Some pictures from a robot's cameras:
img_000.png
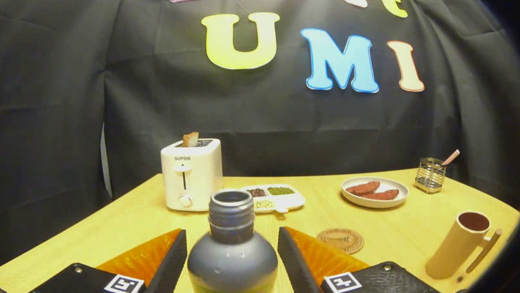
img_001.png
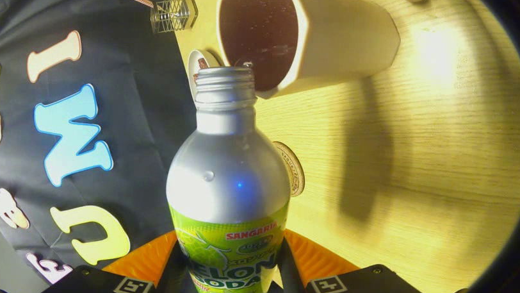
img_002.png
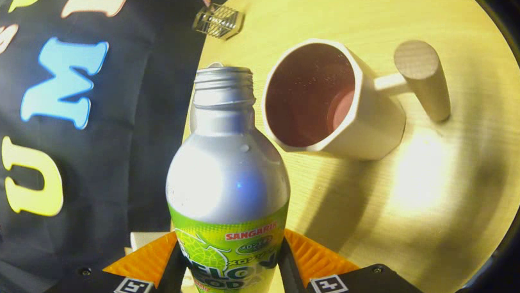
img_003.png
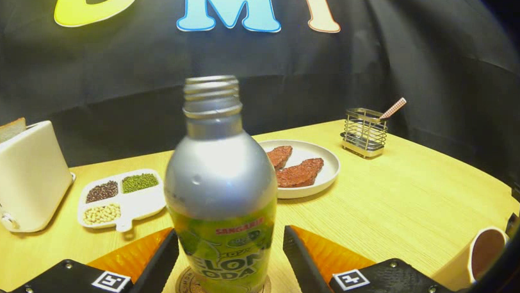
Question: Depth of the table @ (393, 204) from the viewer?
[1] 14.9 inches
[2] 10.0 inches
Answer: [2]

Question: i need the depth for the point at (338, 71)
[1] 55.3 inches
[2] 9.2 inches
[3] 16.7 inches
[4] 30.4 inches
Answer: [4]

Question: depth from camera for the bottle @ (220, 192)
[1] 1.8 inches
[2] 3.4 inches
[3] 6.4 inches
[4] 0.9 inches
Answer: [2]

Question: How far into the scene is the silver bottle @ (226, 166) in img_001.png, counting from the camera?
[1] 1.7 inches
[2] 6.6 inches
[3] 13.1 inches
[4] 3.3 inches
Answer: [4]

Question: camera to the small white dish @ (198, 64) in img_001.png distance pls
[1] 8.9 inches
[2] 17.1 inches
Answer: [2]

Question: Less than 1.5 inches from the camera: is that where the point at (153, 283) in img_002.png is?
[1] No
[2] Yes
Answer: [1]

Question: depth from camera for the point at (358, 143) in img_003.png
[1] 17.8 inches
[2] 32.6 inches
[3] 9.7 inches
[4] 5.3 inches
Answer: [1]

